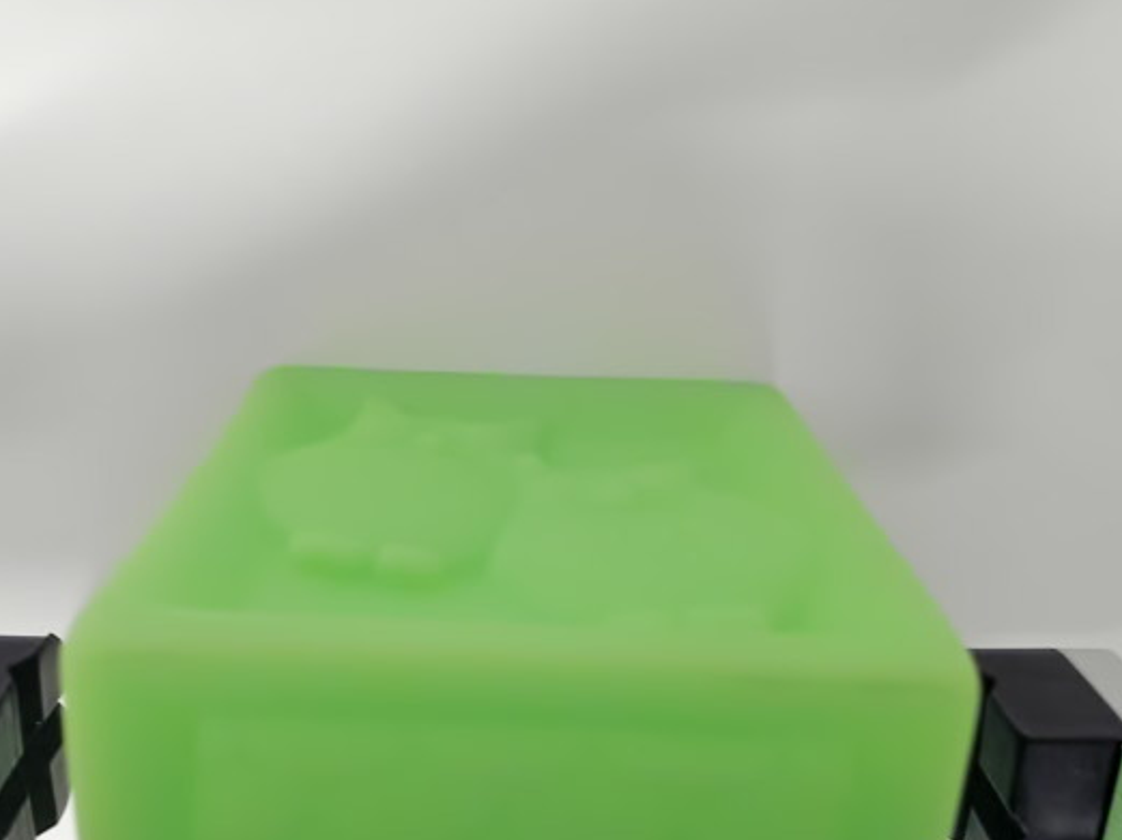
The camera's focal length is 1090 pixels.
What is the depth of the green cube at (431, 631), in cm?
7.0
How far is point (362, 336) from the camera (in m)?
0.110
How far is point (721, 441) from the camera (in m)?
0.098
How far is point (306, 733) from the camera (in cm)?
6.9
